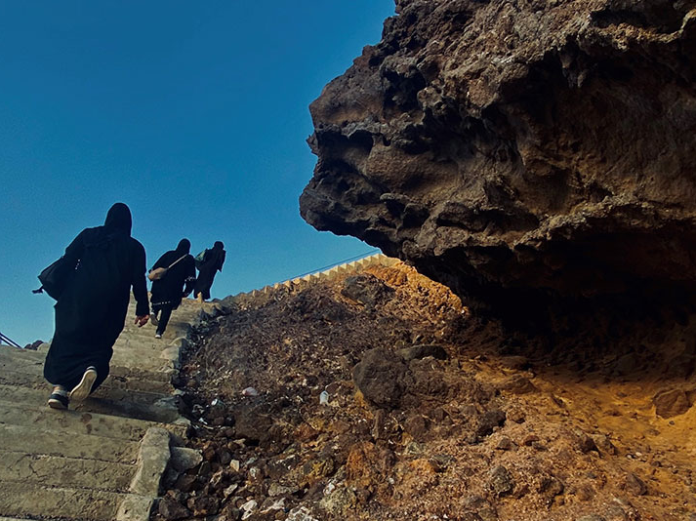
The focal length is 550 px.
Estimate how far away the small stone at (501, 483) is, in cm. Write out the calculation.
Edges: (501, 465), (501, 496)
Actual span ≈ 20.0 cm
Span in pixels = 496 - 465 = 31 px
Depth = focal length * actual span / span in pixels = 550 * 20.0 / 31 = 354.8 cm
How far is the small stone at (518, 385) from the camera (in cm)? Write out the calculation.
Edges: (503, 381), (537, 390)
Actual span ≈ 31.1 cm
Span in pixels = sqrt((537 - 503)^2 + (390 - 381)^2) = 35 px
Depth = focal length * actual span / span in pixels = 550 * 31.1 / 35 = 488.7 cm
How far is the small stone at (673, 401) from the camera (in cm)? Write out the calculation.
Edges: (652, 404), (694, 394)
Actual span ≈ 32.9 cm
Span in pixels = sqrt((694 - 652)^2 + (404 - 394)^2) = 43 px
Depth = focal length * actual span / span in pixels = 550 * 32.9 / 43 = 420.8 cm
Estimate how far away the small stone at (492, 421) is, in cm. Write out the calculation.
Edges: (475, 433), (505, 412)
Actual span ≈ 28.3 cm
Span in pixels = sqrt((505 - 475)^2 + (433 - 412)^2) = 37 px
Depth = focal length * actual span / span in pixels = 550 * 28.3 / 37 = 420.7 cm
